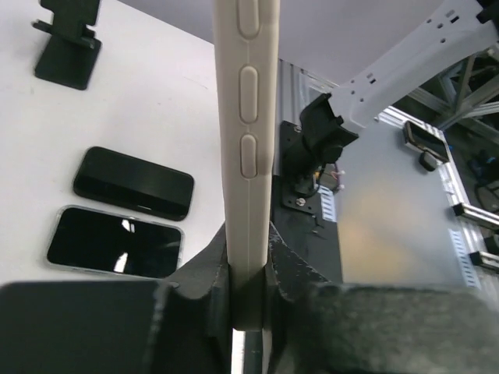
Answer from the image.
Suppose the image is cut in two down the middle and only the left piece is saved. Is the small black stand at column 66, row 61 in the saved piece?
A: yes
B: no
A: yes
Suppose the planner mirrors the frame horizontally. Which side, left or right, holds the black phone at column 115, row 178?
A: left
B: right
B: right
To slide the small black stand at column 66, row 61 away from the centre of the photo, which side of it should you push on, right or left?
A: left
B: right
B: right
